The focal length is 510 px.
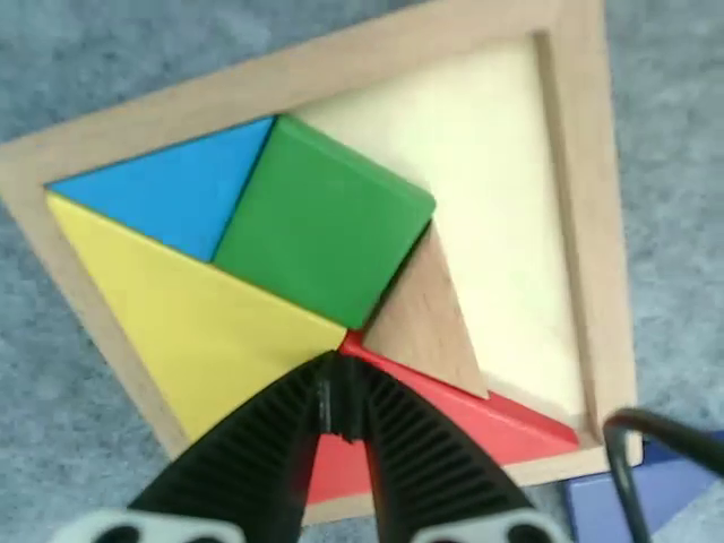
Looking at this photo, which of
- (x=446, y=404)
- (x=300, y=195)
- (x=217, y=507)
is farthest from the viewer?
(x=446, y=404)

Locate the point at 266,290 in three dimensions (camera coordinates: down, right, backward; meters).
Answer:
(0.004, -0.024, -0.111)

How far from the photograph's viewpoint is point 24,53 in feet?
0.31

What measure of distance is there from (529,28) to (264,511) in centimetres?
8.8

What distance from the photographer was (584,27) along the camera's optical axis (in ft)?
0.27

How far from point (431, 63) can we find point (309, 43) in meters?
0.02

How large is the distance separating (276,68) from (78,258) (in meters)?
0.06

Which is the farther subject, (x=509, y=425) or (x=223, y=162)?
(x=509, y=425)

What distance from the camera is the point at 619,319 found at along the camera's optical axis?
0.357ft

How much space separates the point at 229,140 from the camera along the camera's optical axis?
0.10 m

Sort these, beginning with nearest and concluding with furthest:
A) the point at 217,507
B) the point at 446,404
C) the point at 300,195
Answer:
1. the point at 217,507
2. the point at 300,195
3. the point at 446,404

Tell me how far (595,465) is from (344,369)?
71 mm

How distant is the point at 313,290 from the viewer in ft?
0.36

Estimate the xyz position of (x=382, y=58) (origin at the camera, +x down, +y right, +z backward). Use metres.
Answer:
(-0.036, 0.001, -0.087)

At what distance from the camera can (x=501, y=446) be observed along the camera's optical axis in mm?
127

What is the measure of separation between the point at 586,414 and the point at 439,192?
71mm

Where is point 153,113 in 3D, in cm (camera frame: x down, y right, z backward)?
(-2.8, -4.0, -9.2)

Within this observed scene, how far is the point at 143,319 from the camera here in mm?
115

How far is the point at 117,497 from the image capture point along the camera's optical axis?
0.15m

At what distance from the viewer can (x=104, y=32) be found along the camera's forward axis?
92 millimetres

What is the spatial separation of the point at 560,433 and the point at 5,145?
0.444ft

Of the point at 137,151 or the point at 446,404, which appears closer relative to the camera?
the point at 137,151

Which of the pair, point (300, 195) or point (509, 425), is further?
point (509, 425)
